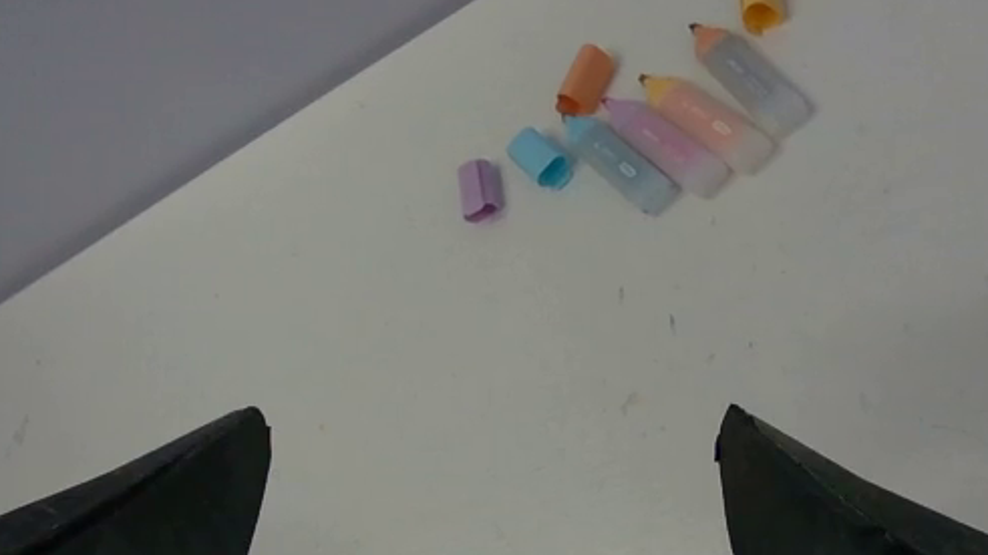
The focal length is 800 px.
Prompt: Give the lateral move that would center the gripper on the blue cap @ (534, 151).
Response: right by 0.5in

Prompt: Could you tell me how far to the left or right the purple cap @ (481, 177) is from the fingers?
Response: left by 0.8in

Prompt: Looking at the image, is the pink pen @ (673, 151) situated on the gripper's left or right?
Response: right

Prompt: Identify whether the orange cap @ (588, 77) is left or right of the gripper in the image.
Response: right

Prompt: From the jaws, how far left or right is the light blue pen @ (592, 137)?
Response: right by 1.9in

Prompt: Guess how far the purple cap @ (481, 177) is from the lens.
Response: 19.9in

Prompt: In gripper-forward terms, how far away is the orange cap @ (588, 77) from the tips?
Response: 13.9in

Prompt: Question for the scene: gripper goes 7in ahead in its facing direction — is the blue cap @ (534, 151) still beyond it?
Response: yes

